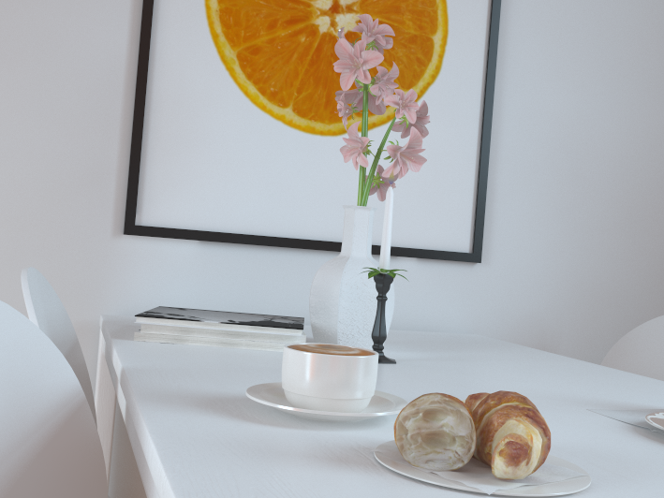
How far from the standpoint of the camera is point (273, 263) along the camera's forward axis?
5.81 feet

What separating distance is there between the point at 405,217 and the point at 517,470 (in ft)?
4.19

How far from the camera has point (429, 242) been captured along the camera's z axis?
1870 mm

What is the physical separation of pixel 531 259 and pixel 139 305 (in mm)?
910

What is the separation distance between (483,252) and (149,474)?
132 cm

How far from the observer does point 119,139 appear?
167 centimetres

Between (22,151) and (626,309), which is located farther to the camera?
(626,309)

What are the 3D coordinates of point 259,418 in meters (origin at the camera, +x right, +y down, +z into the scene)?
(-0.07, 0.16, 0.77)

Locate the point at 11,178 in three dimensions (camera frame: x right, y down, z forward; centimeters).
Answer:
(-63, -14, 161)

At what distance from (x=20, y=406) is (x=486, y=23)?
1.42 metres

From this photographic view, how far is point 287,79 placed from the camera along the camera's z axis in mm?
1762

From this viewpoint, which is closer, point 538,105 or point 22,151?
point 22,151

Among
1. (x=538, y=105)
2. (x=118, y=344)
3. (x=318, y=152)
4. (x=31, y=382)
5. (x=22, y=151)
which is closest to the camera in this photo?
(x=31, y=382)

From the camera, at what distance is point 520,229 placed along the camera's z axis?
1951 millimetres

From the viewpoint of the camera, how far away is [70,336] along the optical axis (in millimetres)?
1455

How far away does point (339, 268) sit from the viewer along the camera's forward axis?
137 cm

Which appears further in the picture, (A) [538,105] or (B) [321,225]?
(A) [538,105]

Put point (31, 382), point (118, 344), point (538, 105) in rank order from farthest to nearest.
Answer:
point (538, 105)
point (118, 344)
point (31, 382)

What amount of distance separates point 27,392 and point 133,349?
0.29 metres

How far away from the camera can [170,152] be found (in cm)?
169

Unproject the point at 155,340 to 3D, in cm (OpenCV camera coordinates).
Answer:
(-27, 14, 127)

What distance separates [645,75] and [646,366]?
2.39 feet

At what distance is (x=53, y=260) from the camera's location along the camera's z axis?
64.3 inches
